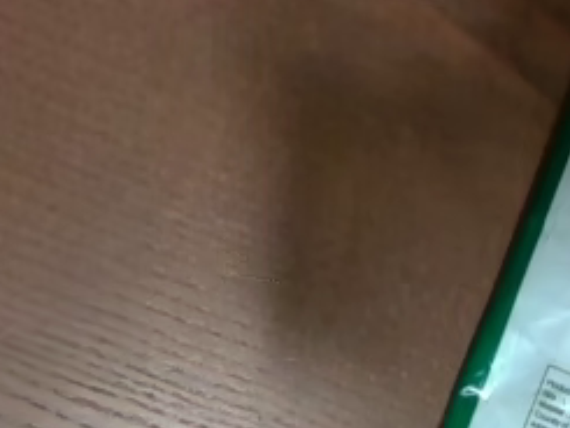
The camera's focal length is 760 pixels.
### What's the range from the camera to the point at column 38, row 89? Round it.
Approximately 21 centimeters

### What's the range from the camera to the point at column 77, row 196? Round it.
Approximately 20 centimeters

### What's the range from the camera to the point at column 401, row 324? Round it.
Approximately 20 centimeters

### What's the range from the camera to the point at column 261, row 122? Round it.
Approximately 20 centimeters

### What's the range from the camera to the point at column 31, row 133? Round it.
Approximately 21 centimeters

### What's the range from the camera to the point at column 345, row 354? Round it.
Approximately 20 centimeters

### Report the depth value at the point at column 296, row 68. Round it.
Approximately 20 centimeters

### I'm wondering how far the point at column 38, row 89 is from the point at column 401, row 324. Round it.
Approximately 11 centimeters

